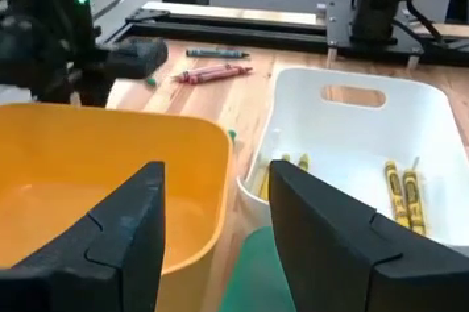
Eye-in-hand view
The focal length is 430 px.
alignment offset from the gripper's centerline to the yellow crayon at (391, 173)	right: 17 centimeters, down: 13 centimeters
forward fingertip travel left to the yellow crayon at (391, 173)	24 centimeters
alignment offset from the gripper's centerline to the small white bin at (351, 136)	right: 15 centimeters, down: 11 centimeters
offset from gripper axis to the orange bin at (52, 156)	left: 12 centimeters, down: 10 centimeters
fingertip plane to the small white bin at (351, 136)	27 centimeters
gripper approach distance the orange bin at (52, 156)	22 centimeters
